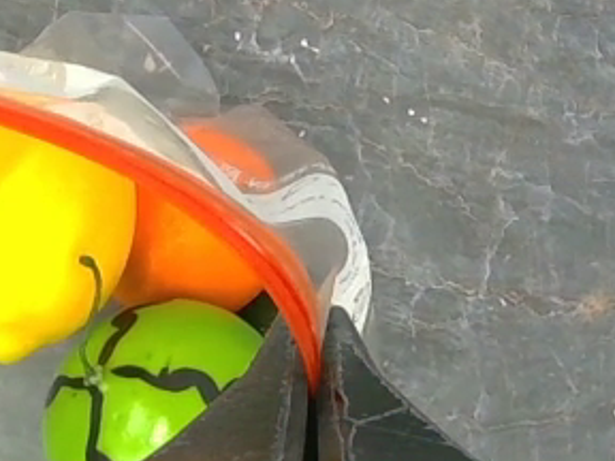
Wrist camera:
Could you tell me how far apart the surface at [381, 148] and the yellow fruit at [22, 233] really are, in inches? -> ~7.7 inches
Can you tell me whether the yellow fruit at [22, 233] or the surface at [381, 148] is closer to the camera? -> the yellow fruit at [22, 233]
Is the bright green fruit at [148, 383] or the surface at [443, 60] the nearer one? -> the bright green fruit at [148, 383]
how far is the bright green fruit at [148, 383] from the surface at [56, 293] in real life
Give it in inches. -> ~1.5 inches
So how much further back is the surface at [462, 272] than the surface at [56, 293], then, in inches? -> ~5.9 inches
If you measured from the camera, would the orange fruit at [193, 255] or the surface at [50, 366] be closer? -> the orange fruit at [193, 255]
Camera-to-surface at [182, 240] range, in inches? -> ~11.3 inches
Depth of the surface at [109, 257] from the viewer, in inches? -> ~10.3 inches
